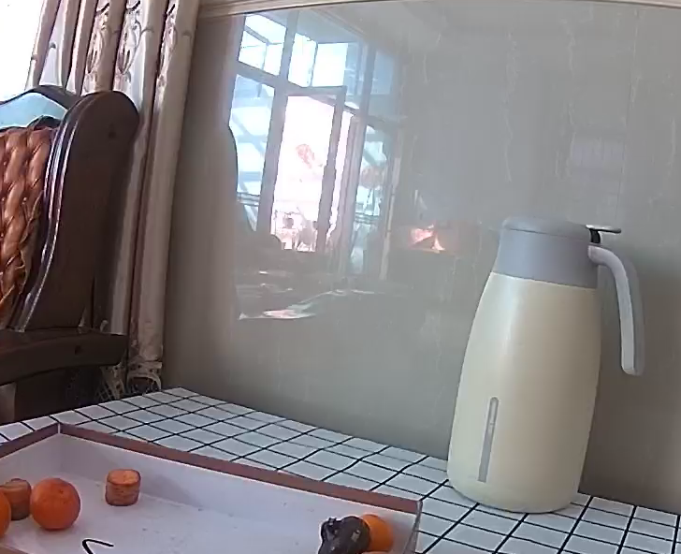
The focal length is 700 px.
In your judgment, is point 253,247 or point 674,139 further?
point 253,247

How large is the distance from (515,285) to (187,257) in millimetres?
540

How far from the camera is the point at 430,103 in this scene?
82.4 centimetres

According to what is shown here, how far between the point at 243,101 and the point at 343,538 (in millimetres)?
681

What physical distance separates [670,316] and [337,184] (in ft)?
1.425

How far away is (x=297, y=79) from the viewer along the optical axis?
921 millimetres

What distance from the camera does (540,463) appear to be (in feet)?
1.987

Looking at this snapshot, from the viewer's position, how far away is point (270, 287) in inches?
36.70

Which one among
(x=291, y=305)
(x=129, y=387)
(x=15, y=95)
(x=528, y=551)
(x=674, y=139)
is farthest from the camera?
(x=15, y=95)

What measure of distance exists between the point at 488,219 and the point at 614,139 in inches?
6.66

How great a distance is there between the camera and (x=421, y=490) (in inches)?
25.52

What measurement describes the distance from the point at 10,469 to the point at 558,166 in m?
0.625

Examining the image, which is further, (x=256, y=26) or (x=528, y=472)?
(x=256, y=26)

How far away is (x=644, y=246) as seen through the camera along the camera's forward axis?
69.5cm

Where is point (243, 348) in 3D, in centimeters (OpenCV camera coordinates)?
(-13.3, 9.5, 95.2)

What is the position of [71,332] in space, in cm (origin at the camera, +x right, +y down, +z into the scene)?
(-35.9, 6.1, 88.1)

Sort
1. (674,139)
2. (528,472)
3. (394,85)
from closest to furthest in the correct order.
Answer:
(528,472), (674,139), (394,85)

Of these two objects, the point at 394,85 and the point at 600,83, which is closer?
the point at 600,83

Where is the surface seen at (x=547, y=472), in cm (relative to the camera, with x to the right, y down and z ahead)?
(19.1, 17.8, 60.7)

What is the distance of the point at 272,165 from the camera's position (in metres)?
0.936

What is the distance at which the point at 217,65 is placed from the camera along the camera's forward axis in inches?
39.03

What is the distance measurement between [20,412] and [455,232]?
58.7 cm

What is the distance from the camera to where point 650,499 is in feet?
2.218
